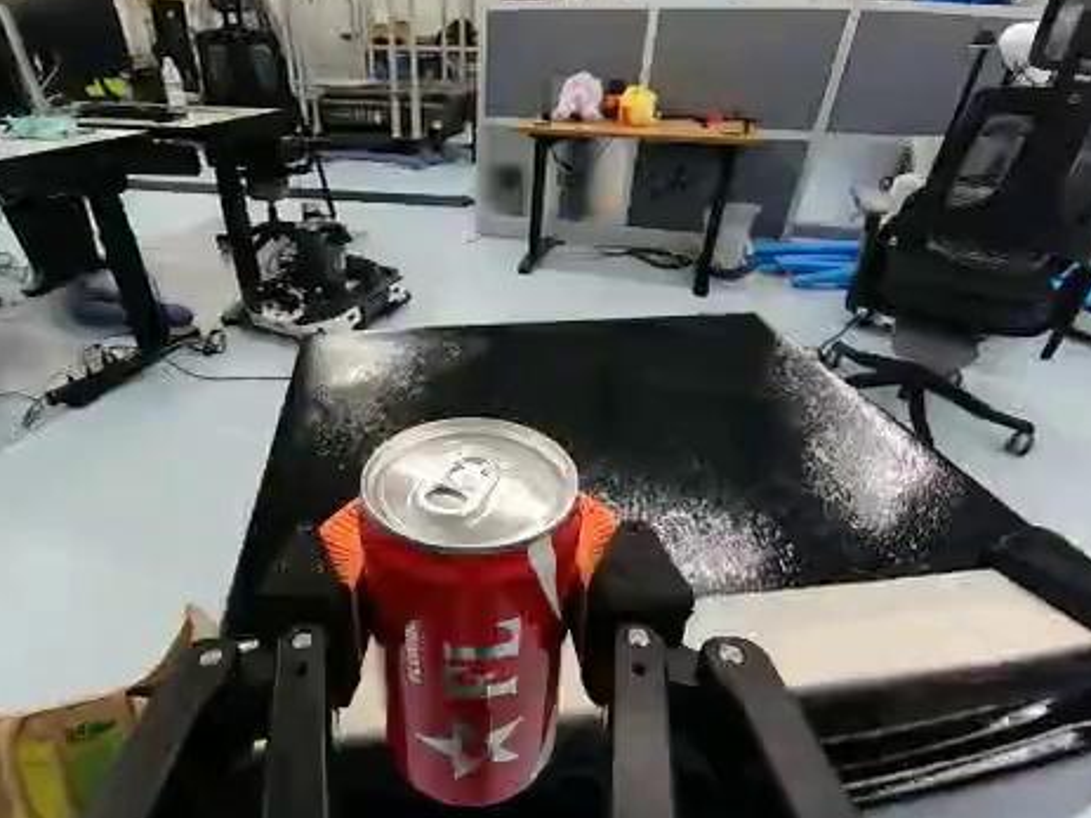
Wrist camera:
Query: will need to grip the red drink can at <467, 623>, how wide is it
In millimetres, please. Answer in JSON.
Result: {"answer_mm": 47}
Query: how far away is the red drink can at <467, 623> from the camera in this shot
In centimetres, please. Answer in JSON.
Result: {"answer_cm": 13.5}
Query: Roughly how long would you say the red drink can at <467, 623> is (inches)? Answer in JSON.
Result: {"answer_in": 4.6}
